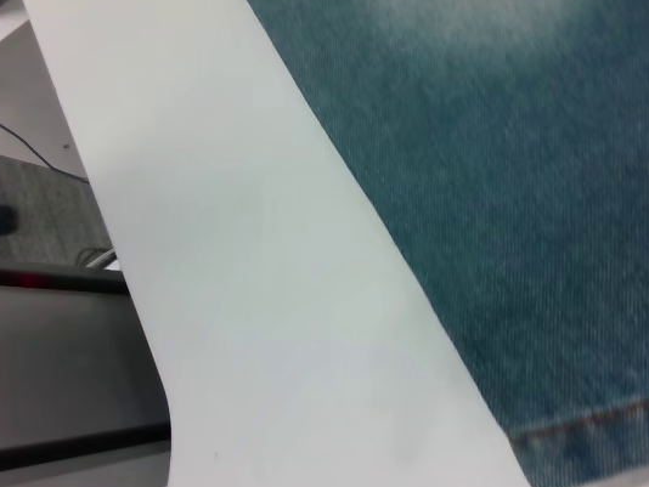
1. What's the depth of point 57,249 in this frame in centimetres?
About 129.7 centimetres.
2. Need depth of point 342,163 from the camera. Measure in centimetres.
About 25.0 centimetres.
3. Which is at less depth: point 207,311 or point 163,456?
point 207,311
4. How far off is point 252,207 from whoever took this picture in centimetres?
Around 26.5 centimetres.
